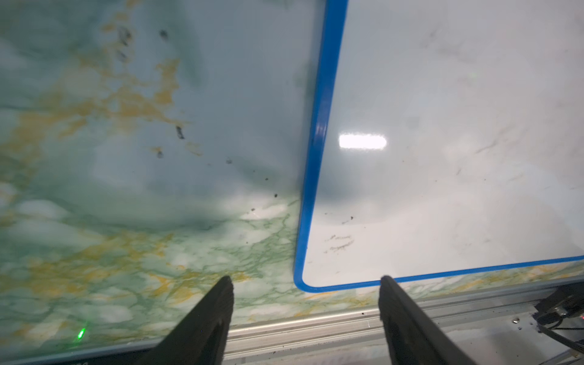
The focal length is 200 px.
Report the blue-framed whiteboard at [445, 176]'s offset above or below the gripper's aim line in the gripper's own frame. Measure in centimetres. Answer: 3.5 cm up
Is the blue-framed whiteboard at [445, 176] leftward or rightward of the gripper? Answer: right
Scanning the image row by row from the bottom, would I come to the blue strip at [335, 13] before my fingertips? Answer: no
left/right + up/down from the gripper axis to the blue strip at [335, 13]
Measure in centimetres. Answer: 1.0 cm to the right, then 10.0 cm up
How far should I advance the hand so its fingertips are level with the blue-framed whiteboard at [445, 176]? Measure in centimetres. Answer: roughly 3.6 cm
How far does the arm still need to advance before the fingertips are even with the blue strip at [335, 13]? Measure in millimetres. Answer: roughly 16 mm
